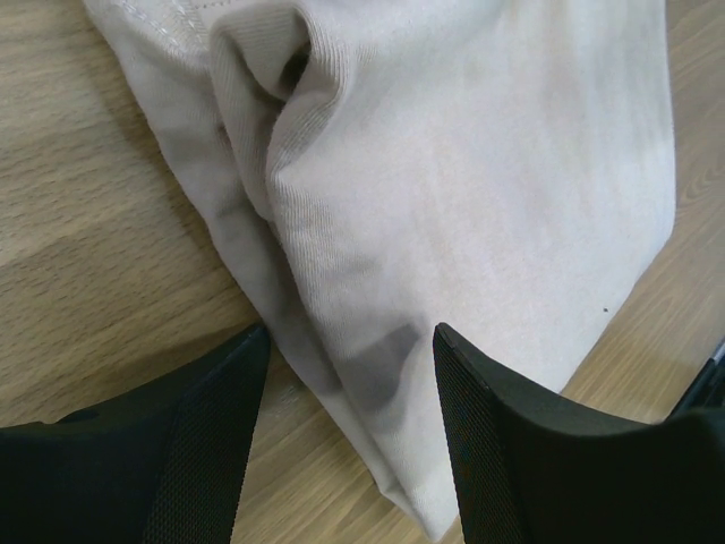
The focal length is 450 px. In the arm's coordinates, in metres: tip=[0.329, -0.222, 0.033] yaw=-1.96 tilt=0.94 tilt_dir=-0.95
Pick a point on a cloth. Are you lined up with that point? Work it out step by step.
Cloth: pixel (401, 167)
Going straight down, the gripper lands at: (346, 333)
Error right in the picture: about 0.016 m
Error up in the picture: about 0.055 m
Picture right, in the arm's axes = (cos(yaw), sin(yaw)) = (cos(-1.96), sin(-1.96)) = (-0.379, -0.925)
Picture up, in the arm's axes = (-sin(yaw), cos(yaw)) = (0.925, -0.379)
Move = error right * picture right + error up * picture up = 0.016 * (-0.379, -0.925) + 0.055 * (0.925, -0.379) = (0.045, -0.036) m
Goal = tip + move = (0.329, -0.222) + (0.045, -0.036) = (0.374, -0.258) m
Distance to move = sqrt(0.045^2 + (-0.036)^2) = 0.058 m
Lined up (within 0.02 m)? 0.058 >= 0.02, so no
